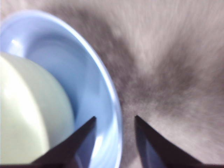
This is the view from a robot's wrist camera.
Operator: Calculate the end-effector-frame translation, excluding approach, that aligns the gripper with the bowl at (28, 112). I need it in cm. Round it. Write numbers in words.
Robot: Left six centimetres, up one centimetre
